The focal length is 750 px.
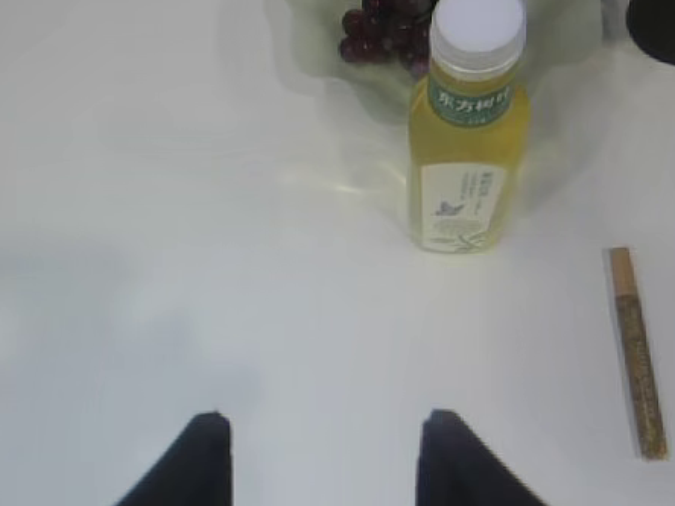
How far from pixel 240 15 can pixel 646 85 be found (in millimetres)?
303

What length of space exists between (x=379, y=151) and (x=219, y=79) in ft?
0.453

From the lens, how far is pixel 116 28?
597 millimetres

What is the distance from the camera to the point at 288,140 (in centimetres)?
54.3

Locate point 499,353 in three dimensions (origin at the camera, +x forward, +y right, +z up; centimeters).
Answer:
(47.0, 10.1, -6.3)

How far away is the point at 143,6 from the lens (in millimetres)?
602

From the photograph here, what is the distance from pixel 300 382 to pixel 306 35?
23.6cm

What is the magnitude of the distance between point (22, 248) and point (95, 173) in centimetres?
7.5

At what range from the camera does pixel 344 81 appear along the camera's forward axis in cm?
55.6

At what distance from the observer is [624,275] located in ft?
1.553

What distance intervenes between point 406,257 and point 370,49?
0.152m

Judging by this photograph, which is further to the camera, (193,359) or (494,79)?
(193,359)

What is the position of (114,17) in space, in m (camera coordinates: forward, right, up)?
(0.601, -0.179, 0.189)

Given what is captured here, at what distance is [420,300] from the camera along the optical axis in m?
0.488

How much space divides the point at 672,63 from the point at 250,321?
0.343 metres

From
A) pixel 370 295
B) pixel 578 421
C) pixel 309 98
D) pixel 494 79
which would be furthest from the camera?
pixel 309 98

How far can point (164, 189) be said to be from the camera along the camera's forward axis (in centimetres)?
53.7

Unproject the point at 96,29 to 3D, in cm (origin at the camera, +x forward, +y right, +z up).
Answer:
(59.9, -19.3, 17.9)

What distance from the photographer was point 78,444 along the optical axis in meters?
0.472

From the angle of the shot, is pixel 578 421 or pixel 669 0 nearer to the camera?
pixel 578 421

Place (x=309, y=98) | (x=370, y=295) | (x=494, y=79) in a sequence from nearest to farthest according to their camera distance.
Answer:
(x=494, y=79) < (x=370, y=295) < (x=309, y=98)

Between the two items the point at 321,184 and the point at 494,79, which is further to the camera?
the point at 321,184

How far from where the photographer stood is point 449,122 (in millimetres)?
370
